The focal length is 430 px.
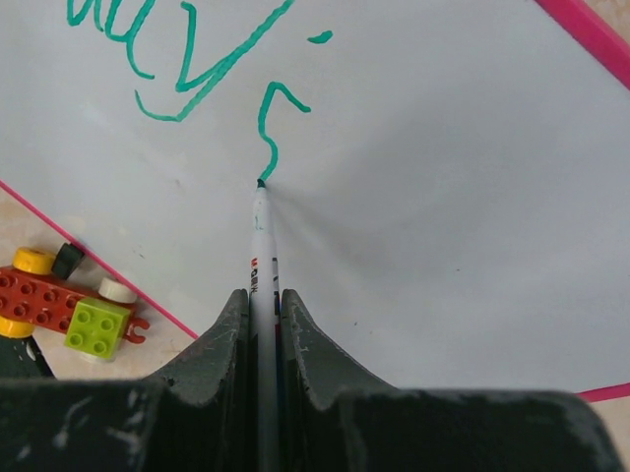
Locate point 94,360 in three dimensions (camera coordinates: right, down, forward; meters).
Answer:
(-0.169, 0.096, 0.313)

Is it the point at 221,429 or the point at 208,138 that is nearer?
the point at 221,429

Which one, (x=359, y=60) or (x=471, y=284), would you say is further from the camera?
(x=471, y=284)

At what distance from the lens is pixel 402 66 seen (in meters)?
0.133

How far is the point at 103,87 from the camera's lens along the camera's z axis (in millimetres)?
184

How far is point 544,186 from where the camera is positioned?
141 mm

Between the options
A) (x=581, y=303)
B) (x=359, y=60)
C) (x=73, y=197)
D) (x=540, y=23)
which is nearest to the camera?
(x=540, y=23)

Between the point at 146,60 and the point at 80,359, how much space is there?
25.0 cm

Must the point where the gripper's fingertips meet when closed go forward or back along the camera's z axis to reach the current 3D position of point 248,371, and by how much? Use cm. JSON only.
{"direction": "back", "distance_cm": 7.1}

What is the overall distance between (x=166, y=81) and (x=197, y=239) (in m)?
0.088

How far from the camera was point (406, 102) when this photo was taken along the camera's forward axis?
14.0 centimetres

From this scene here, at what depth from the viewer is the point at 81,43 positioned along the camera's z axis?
173 mm

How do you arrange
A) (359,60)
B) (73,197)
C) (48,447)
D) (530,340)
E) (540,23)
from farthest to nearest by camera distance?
(73,197) > (530,340) > (359,60) > (540,23) > (48,447)

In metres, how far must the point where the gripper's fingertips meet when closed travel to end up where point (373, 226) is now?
0.056

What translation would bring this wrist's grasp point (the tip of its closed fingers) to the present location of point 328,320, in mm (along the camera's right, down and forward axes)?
(23, 24, 81)

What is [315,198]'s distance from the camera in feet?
0.590

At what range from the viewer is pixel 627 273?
0.150 m

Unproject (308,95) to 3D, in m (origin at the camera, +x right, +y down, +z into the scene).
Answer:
(-0.003, -0.050, 0.151)

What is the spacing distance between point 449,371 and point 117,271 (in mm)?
218

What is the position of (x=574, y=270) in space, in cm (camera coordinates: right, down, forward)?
(9.1, 1.2, 15.7)

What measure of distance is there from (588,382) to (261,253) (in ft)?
0.490

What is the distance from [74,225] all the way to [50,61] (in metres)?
0.117

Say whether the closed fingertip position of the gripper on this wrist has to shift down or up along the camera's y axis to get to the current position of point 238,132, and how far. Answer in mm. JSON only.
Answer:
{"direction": "up", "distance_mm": 64}

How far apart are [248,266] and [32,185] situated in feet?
0.512

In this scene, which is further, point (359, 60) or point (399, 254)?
point (399, 254)

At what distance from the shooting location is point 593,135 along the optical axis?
0.416 feet

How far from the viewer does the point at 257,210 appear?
0.171m
